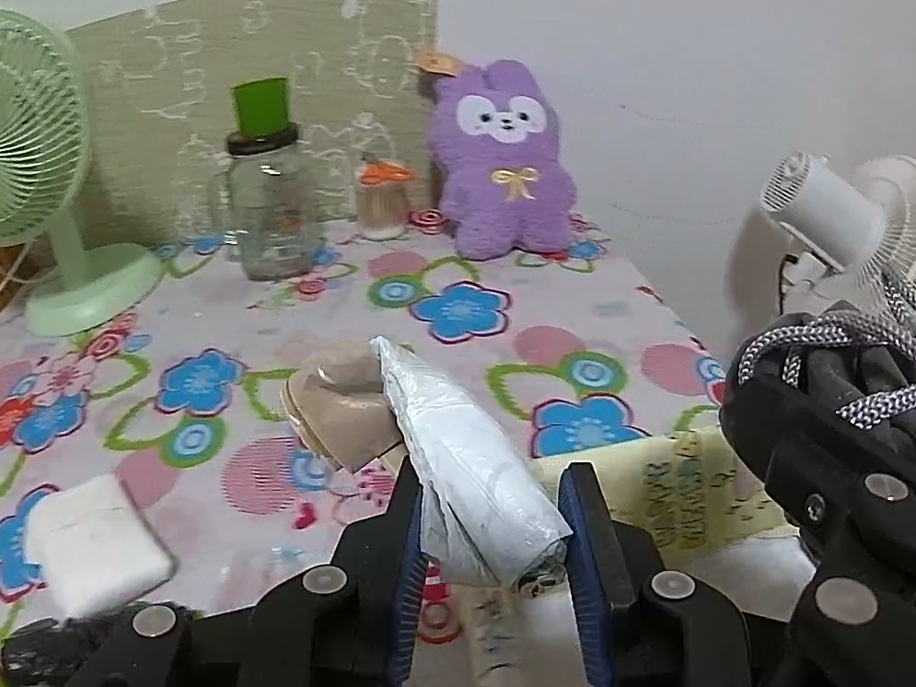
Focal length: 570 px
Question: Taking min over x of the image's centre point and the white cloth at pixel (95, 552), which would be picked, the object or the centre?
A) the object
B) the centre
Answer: A) the object

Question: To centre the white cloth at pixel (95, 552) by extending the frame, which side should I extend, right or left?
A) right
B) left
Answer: B) left

